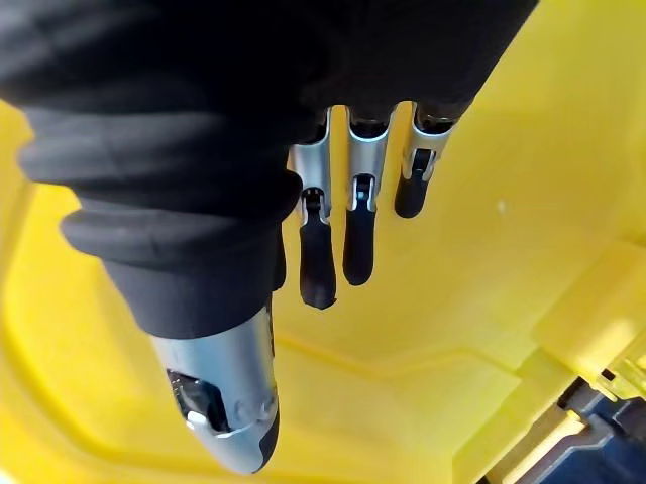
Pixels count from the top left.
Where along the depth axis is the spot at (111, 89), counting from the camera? Around 1.4 in.
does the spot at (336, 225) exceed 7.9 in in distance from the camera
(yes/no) No.
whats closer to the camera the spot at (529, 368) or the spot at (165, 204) The spot at (165, 204).
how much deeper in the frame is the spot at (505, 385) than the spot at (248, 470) Around 5.1 in.
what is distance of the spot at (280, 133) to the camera Around 1.9 in.
